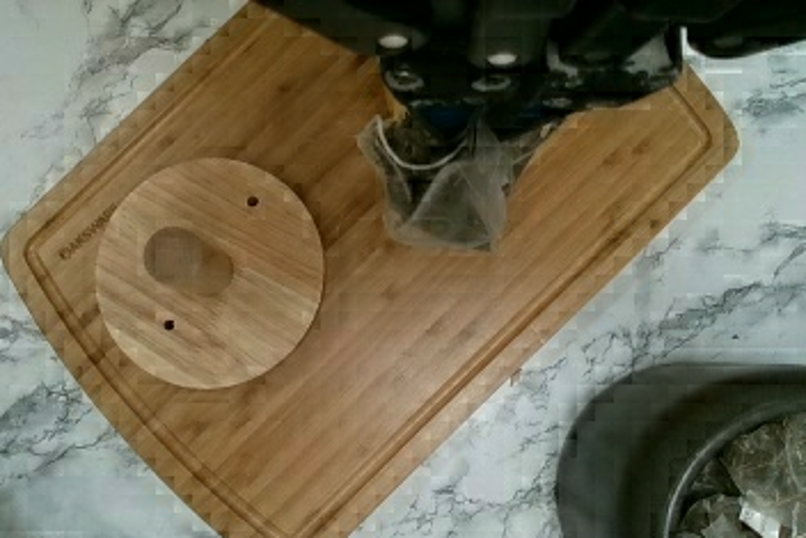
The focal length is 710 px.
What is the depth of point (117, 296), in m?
0.436
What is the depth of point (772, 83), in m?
0.456
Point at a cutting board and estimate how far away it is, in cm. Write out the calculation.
Location: (285, 452)
Opposite edges: (206, 46), (517, 370)
Span in pixels = √((517 − 206)² + (370 − 46)²) = 449 px
Actual span ≈ 29.5 cm
Distance = focal length × actual span / span in pixels = 710 × 29.5 / 449 = 46.6 cm
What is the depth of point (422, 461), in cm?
43.5
